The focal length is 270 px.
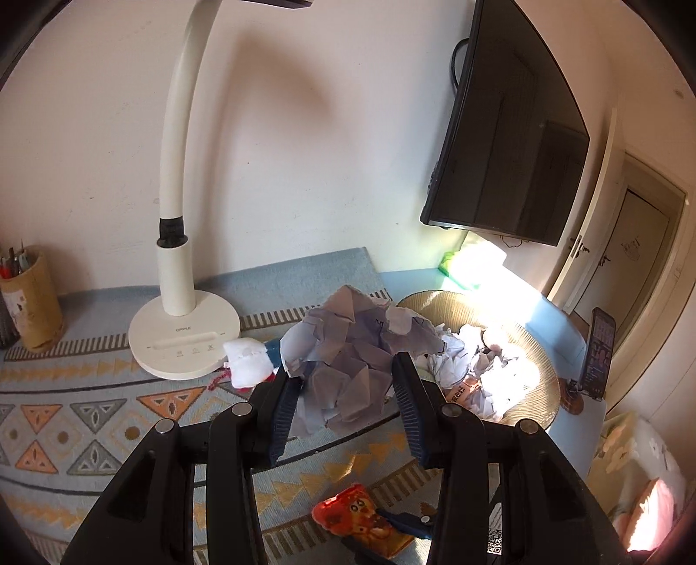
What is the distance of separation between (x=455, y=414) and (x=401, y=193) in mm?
468

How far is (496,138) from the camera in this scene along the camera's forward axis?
0.369 metres

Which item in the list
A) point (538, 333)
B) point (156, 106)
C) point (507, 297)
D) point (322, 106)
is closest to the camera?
point (156, 106)

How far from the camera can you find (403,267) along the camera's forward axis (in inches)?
23.77

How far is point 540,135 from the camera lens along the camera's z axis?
42.5cm

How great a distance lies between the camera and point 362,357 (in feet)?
0.344

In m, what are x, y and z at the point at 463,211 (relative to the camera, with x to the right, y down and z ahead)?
(0.214, -0.144, 0.437)

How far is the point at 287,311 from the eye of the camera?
1.285 ft

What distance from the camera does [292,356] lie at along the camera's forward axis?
0.315 ft

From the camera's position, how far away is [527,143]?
41.8cm

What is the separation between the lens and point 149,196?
0.876 ft

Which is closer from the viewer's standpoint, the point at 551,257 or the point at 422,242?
the point at 422,242

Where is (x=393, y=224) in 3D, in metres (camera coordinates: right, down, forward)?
(0.097, -0.130, 0.515)

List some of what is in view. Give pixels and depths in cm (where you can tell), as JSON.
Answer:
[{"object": "round ribbed amber basket", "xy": [540, 361], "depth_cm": 31.9}, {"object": "stand", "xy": [572, 402]}]

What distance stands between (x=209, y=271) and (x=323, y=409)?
1.160 feet

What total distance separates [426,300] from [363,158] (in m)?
0.247

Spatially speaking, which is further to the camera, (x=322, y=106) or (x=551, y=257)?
(x=551, y=257)

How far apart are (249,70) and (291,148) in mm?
135
